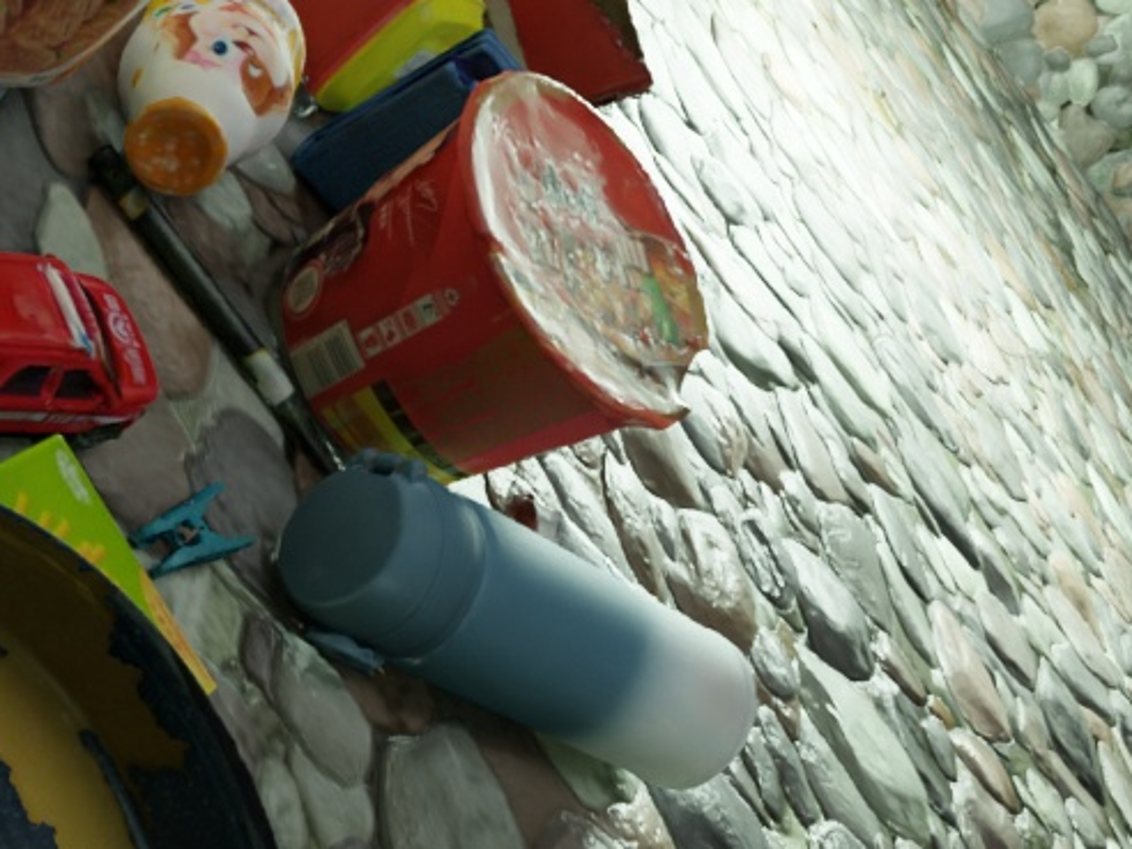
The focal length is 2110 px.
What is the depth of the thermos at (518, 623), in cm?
74.0
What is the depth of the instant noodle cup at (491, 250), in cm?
77.4
